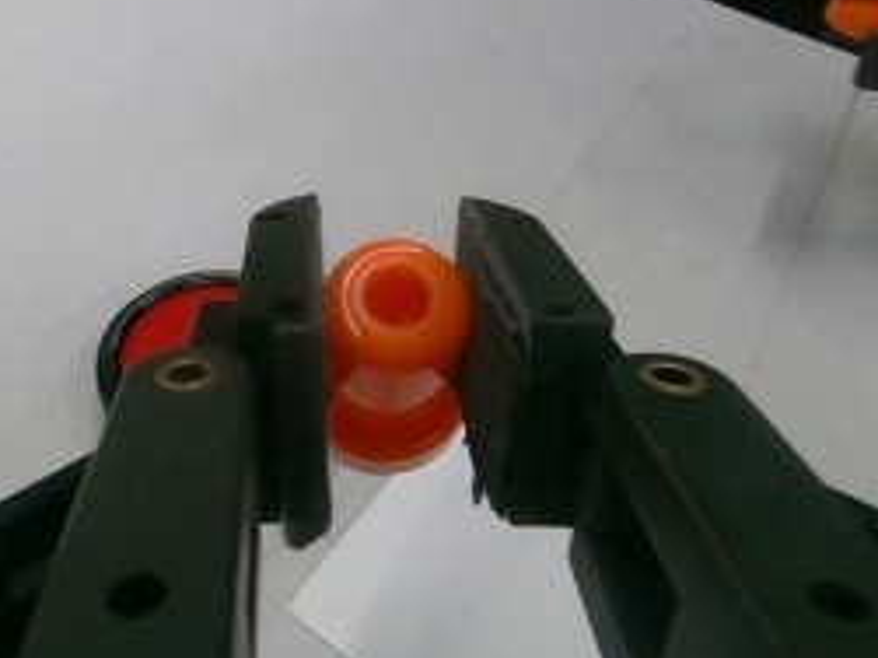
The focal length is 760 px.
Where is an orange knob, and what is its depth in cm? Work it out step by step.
Position in the image: (393, 292)
Opposite edges: (398, 243), (398, 470)
Apparent span = 470 - 243 = 227 px
Real span ≈ 3.1 cm
Distance from the camera = focal length × real span / apparent span = 760 × 3.1 / 227 = 10.4 cm
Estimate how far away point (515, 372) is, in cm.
8.0
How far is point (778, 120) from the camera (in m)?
0.37
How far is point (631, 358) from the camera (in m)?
0.08
